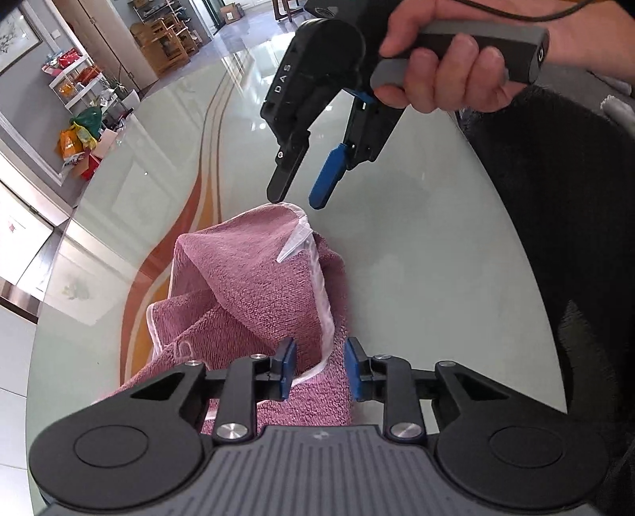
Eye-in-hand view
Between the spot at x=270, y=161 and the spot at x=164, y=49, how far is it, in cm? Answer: 363.4
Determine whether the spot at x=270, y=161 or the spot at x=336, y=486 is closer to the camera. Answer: spot at x=336, y=486
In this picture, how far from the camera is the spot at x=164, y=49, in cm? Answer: 234.4
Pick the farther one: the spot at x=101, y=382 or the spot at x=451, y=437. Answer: spot at x=101, y=382
